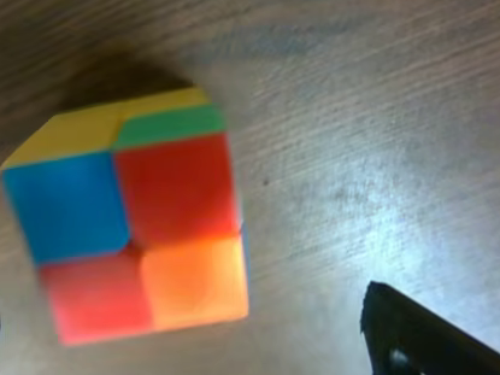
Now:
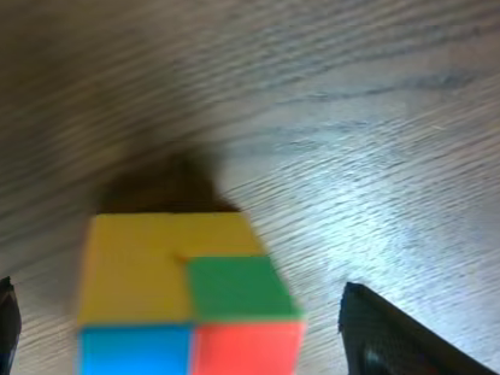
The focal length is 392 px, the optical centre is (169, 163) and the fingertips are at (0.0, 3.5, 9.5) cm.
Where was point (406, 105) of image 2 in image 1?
[403, 3]
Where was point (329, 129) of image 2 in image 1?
[324, 28]
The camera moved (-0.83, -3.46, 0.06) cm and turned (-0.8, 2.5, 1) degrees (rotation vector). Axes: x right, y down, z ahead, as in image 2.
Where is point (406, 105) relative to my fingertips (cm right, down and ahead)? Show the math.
In image 1: (403, 3)
Lens distortion: small
Without the rotation = (403, 3) rotated by (0.8, -2.5, -1) degrees = (379, -3)
Parallax in y = -3 − 105 = -108 px
Pixels from centre = -3 − 163 = -166 px
Depth = (focal length × move down − pixels from centre × move ahead) ÷ parallax = (392 × (-3.46) − (-166) × 0.06) ÷ (-108) = (-1356.32 − (-9.96)) ÷ (-108) = -1346.36 ÷ (-108) = 12.5 cm
Right of the camera = (x − centre x) × depth ÷ focal length = (406 − 169) × 12.5 ÷ 392 = 7.6 cm
Down from the camera = (y − centre y) × depth ÷ focal length = (105 − 163) × 12.5 ÷ 392 = -1.8 cm
From the fingertips = (right, down, depth) − fingertips = (7.6, -1.8, 12.5) − (0.0, 3.5, 9.5) = (7.6, -5.3, 3.0) cm
If I closed now, would that point be between the fingertips? no
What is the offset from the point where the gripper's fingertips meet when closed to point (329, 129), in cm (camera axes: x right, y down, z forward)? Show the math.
In image 1: (324, 28)
Lens distortion: small
Without the rotation = (324, 28) rotated by (0.8, -2.5, -1) degrees = (303, 22)
Parallax in y = 22 − 129 = -107 px
Pixels from centre = 22 − 163 = -141 px
Depth = (focal length × move down − pixels from centre × move ahead) ÷ parallax = (392 × (-3.46) − (-141) × 0.06) ÷ (-107) = (-1356.32 − (-8.46)) ÷ (-107) = -1347.86 ÷ (-107) = 12.6 cm
Right of the camera = (x − centre x) × depth ÷ focal length = (329 − 169) × 12.6 ÷ 392 = 5.1 cm
Down from the camera = (y − centre y) × depth ÷ focal length = (129 − 163) × 12.6 ÷ 392 = -1.1 cm
From the fingertips = (right, down, depth) − fingertips = (5.1, -1.1, 12.6) − (0.0, 3.5, 9.5) = (5.1, -4.6, 3.1) cm
If I closed now, would that point be between the fingertips? no
